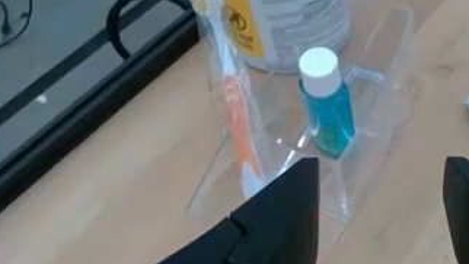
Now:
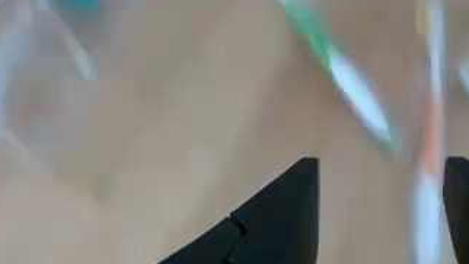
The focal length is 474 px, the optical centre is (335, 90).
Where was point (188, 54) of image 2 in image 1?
[422, 214]
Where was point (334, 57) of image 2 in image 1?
out of view
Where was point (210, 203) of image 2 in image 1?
out of view
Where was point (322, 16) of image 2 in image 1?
out of view
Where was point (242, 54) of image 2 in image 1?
out of view
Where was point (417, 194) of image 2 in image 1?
out of view
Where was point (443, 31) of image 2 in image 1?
out of view
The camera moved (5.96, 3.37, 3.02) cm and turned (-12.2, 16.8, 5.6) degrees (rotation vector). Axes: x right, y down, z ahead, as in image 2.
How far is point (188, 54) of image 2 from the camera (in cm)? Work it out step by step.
Match in image 1: (422, 214)
Lens distortion: small
Corrected for the turn = (422, 214) rotated by (12.2, -16.8, -5.6) degrees = (287, 107)
Disparity in x = 287 − 188 = 99 px
Pixels from centre = 287 − 335 = -48 px
Depth = (focal length × move right − pixels from centre × move ahead) ÷ disparity = (474 × 5.96 − (-48) × 3.02) ÷ 99 = (2825.04 − (-144.96)) ÷ 99 = 2970 ÷ 99 = 30.0 cm
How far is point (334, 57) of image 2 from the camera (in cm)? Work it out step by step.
Match in image 1: out of view, so can't triangulate
Depth ≈ 29.6 cm
